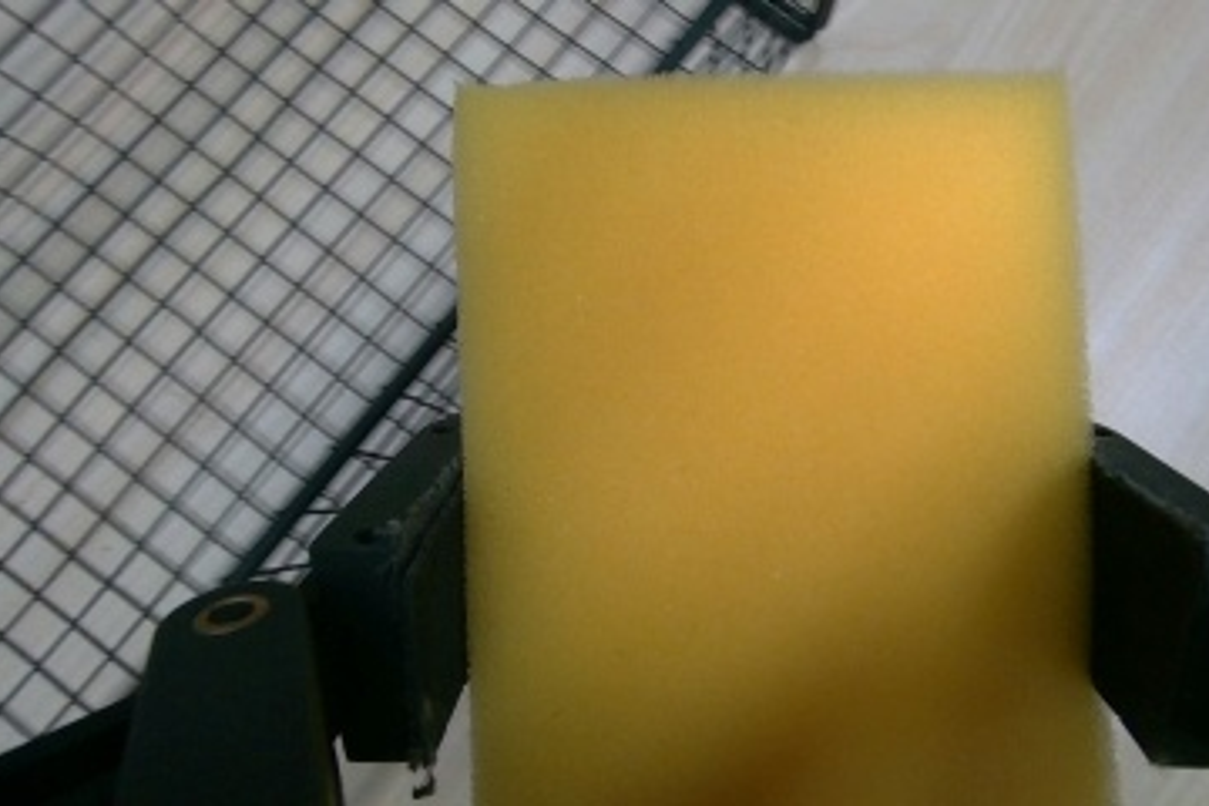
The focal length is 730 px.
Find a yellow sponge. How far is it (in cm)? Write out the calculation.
Pixel: (777, 428)
Edge pixels: (467, 456), (1085, 435)
Size in pixels = √((1085 − 467)² + (456 − 435)²) = 618 px
True size ≈ 6.7 cm
Depth = focal length × true size / size in pixels = 730 × 6.7 / 618 = 7.9 cm
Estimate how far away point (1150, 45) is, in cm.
21.9
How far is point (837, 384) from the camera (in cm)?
7.6
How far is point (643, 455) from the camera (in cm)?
7.6
